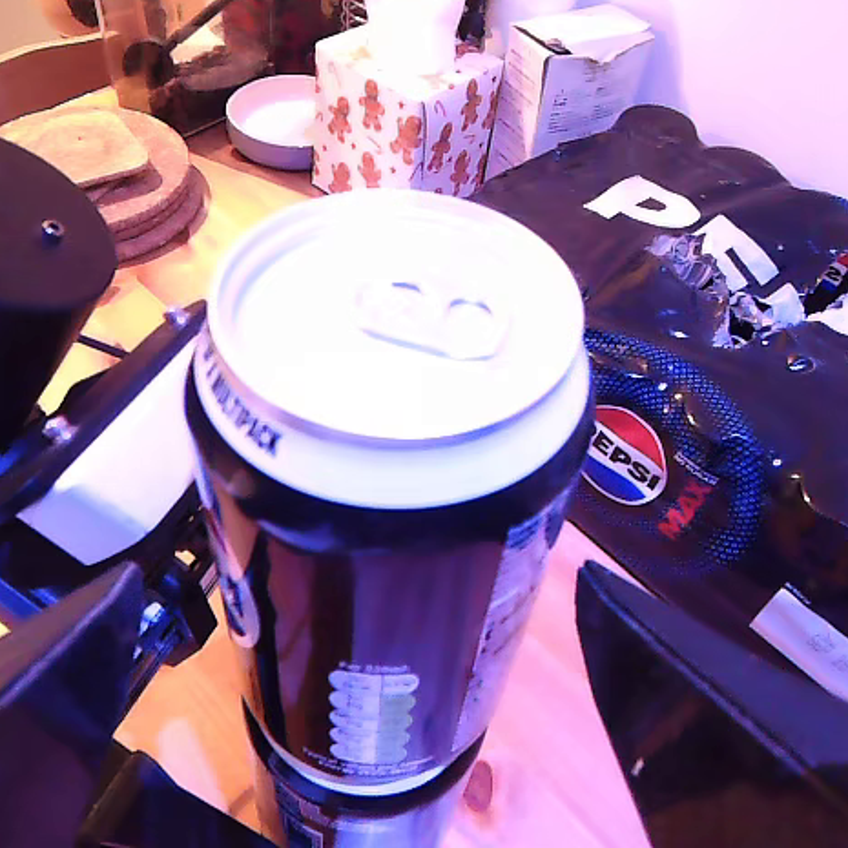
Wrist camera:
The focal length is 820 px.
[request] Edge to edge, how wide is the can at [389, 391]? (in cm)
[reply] 5.8
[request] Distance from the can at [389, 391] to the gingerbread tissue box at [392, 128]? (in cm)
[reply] 56.1
